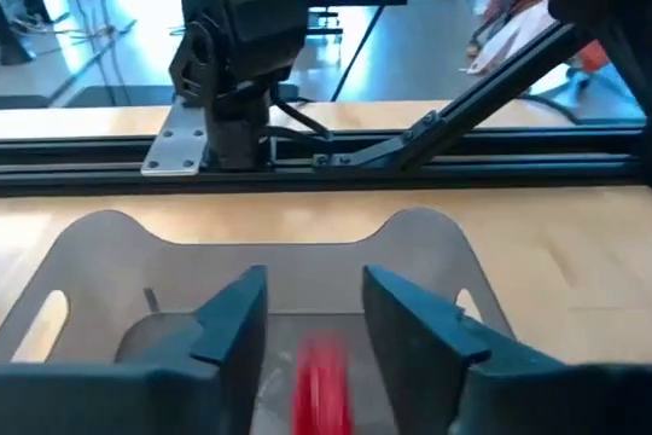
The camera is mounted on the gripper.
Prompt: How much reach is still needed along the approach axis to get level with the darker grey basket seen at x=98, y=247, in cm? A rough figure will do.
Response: 9 cm.

